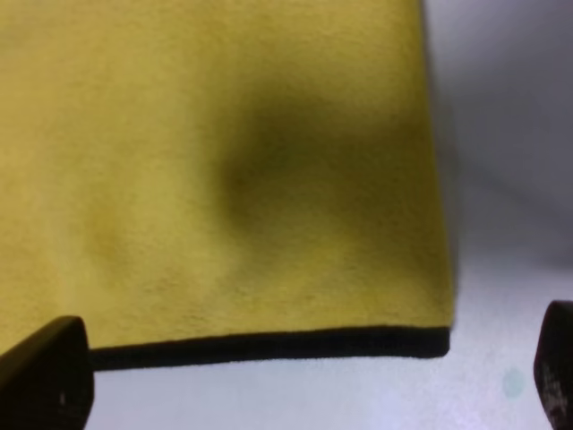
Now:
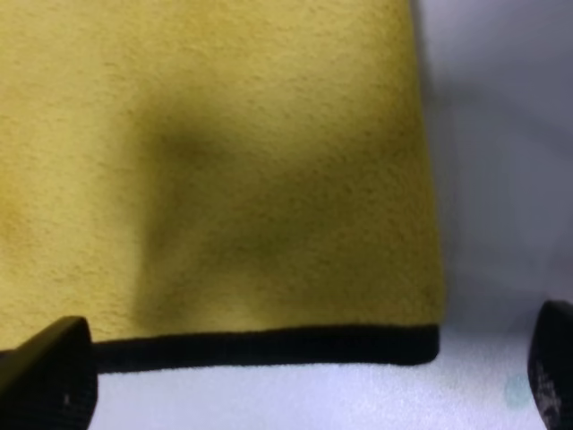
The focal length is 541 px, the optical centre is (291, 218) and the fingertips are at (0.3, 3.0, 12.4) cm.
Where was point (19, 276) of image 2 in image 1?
[116, 288]
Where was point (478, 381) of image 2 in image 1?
[482, 374]
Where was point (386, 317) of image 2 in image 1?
[408, 320]
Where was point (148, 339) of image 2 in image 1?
[219, 338]
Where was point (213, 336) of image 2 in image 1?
[272, 335]
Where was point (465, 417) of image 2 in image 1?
[471, 404]
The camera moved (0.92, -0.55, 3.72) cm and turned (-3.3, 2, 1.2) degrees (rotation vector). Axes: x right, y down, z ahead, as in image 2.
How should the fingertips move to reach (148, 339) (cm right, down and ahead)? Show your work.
In image 1: (219, 338)
Lens distortion: small
Without the rotation = (219, 338) rotated by (3.3, -2, -1.2) degrees = (203, 308)
Shift in x = 203 - 148 = 55 px
Pixels from centre = 203 - 291 = -88 px
Depth = (focal length * move right - pixels from centre * move ahead) / shift = (541 * 0.92 - (-88) * 3.72) / 55 = (497.72 - (-327.36)) / 55 = 825.08 / 55 = 15.0 cm
Right of the camera = (x - centre x) * depth / focal length = (148 - 291) * 15.0 / 541 = -4.0 cm
Down from the camera = (y - centre y) * depth / focal length = (339 - 218) * 15.0 / 541 = 3.4 cm
Offset = (right, down, depth) - fingertips = (-4.0, 3.4, 15.0) - (0.3, 3.0, 12.4) = (-4.3, 0.4, 2.6) cm
If I closed now, would that point be between the fingertips? no
